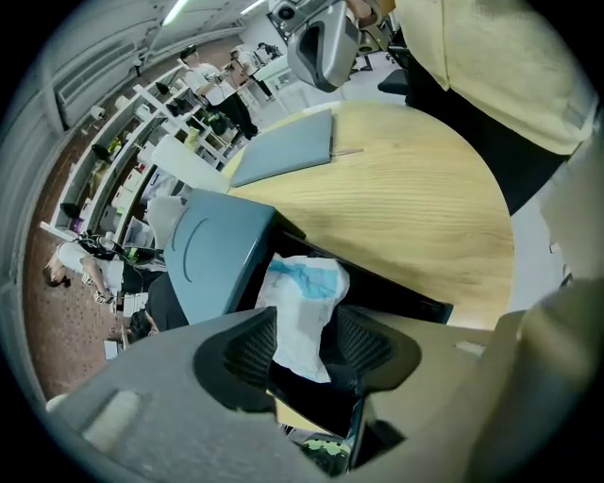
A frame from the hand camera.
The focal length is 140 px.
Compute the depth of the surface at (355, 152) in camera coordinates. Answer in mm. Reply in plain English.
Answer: Along the camera's viewing axis, the surface at (355, 152) is 186 mm out.
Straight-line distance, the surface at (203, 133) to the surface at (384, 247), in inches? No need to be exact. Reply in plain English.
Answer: distance from the surface at (203, 133) to the surface at (384, 247) is roughly 112 in
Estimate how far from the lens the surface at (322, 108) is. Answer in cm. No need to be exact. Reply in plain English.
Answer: The camera is separated from the surface at (322, 108) by 27 cm.
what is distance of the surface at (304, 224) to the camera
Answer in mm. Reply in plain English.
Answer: The surface at (304, 224) sits 182 mm from the camera.
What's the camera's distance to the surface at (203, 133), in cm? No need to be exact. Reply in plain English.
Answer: The z-distance from the camera to the surface at (203, 133) is 167 cm.
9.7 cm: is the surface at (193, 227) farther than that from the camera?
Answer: Yes.
